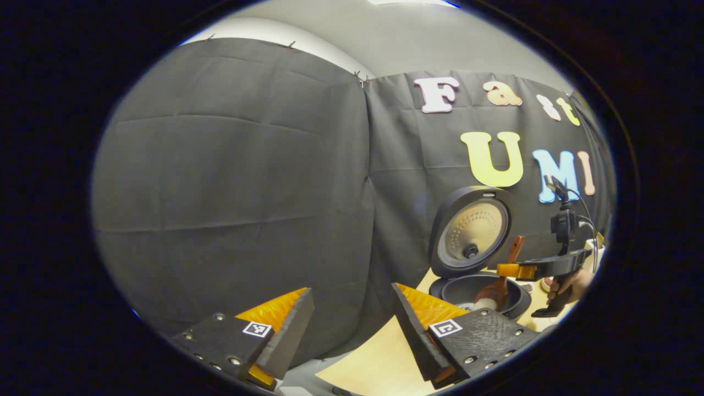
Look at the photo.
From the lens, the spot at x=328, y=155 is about 79.1 centimetres away.
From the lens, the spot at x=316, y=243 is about 70.3 centimetres away.
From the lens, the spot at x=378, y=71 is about 281.3 centimetres away.
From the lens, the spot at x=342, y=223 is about 81.6 centimetres away.
